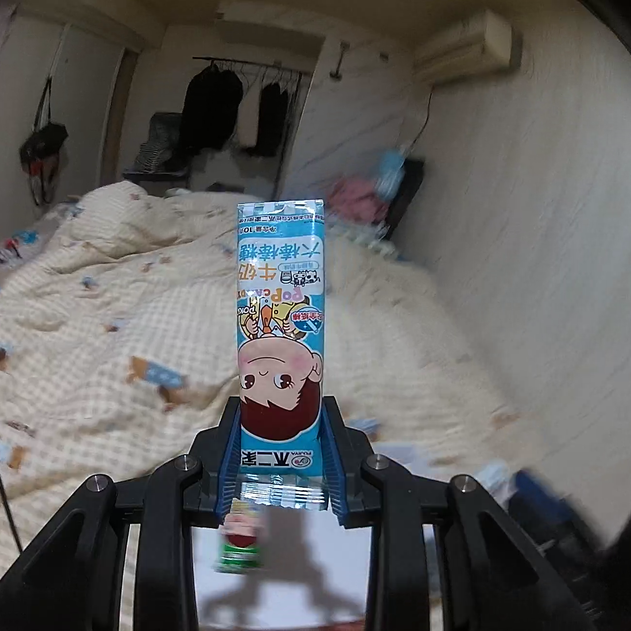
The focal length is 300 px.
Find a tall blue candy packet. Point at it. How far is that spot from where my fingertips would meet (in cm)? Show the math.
Where the fingertips would meet: at (278, 409), depth ≈ 13.1 cm
Tall blue candy packet: at (280, 335), depth ≈ 10.6 cm
Forward = object depth - fingertip depth = 10.6 - 13.1 = -2.5 cm
Right of the fingertips ≈ 0.1 cm
Down from the fingertips ≈ -3.3 cm
Distance = √(forward² + right² + down²) = √((-2.5)² + 0.1² + (-3.3)²) = 4.1 cm
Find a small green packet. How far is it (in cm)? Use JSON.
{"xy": [239, 554], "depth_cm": 19.1}
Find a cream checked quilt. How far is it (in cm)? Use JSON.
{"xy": [93, 350], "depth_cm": 36.6}
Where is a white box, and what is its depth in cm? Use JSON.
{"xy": [317, 558], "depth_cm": 20.9}
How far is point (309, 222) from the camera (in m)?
0.102
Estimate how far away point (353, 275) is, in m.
0.842
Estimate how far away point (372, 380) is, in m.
0.394
